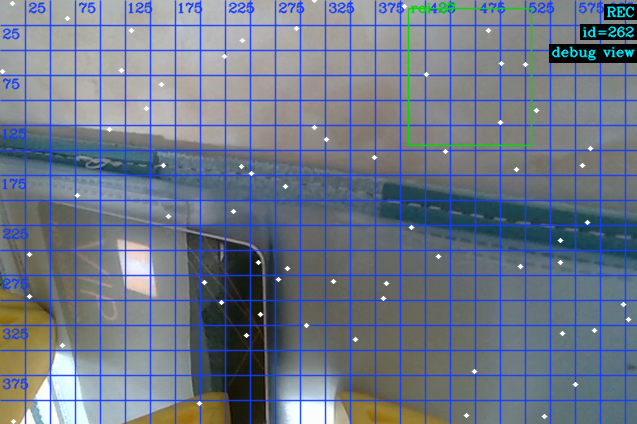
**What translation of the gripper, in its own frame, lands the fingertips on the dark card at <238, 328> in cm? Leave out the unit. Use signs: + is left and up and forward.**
[0.9, 1.5, 0.8]

